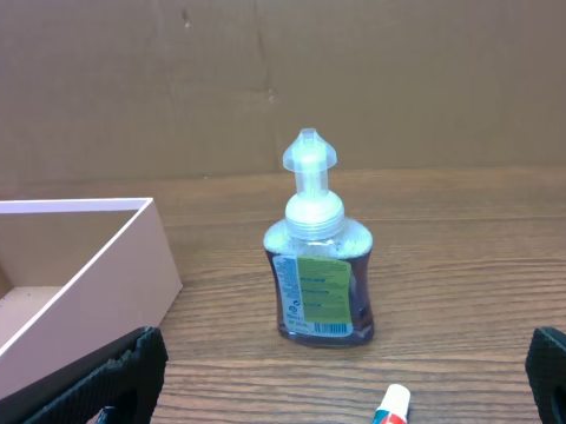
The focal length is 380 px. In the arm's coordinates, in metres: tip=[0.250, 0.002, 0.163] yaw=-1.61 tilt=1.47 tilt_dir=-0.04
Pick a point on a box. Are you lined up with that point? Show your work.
Box: at (39, 243)
Going straight down, the gripper lands: below the image
Gap right in the image ≈ -0.303 m
Gap up in the image ≈ 0.240 m
Image right, in the arm's axes = (cos(yaw), sin(yaw)) = (cos(-1.61), sin(-1.61)) = (-0.039, -0.999)
Image up, in the arm's axes = (-sin(yaw), cos(yaw)) = (0.999, -0.039)
Move = gap right × image right + gap up × image up = -0.303 × (-0.039, -0.999) + 0.240 × (0.999, -0.039) = (0.252, 0.293) m
Target = tip + move = (0.250, 0.002) + (0.252, 0.293) = (0.502, 0.295) m
Length of the move = √(0.252² + 0.293²) = 0.386 m
Lined up (within 0.02 m)? 0.386 ≥ 0.02, so no
